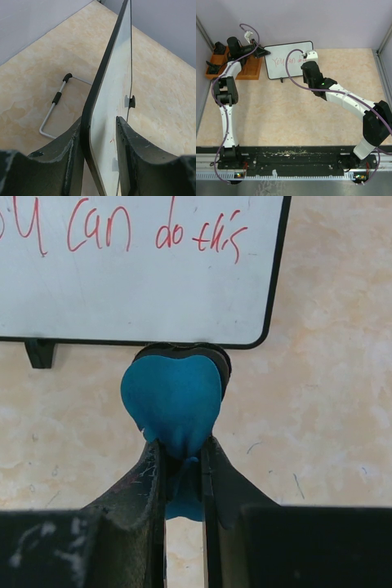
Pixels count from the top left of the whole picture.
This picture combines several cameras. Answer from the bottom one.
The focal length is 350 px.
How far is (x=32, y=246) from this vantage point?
280mm

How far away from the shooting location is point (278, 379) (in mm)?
355

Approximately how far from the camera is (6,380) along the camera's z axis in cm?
34.8

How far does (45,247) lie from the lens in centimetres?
28.0

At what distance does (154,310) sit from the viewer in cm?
31.0

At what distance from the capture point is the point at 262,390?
35.1cm

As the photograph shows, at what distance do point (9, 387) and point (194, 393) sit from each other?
0.965 ft

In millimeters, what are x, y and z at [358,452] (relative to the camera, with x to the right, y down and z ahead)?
(158, 59, 337)

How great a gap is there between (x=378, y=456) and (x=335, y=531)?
13.73 inches

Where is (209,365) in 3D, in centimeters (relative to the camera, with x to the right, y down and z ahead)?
(0.5, -0.9, 12.1)

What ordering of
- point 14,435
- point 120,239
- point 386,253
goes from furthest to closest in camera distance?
point 386,253 → point 14,435 → point 120,239

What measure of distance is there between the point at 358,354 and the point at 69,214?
29.6cm

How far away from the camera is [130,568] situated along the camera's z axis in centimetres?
4.1

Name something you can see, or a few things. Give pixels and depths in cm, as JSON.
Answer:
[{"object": "blue eraser", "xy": [173, 396], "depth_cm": 11.5}]

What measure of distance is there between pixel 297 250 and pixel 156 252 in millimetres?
192

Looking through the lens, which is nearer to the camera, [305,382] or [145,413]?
[145,413]

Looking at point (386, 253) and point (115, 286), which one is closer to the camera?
point (115, 286)

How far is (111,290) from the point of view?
300mm
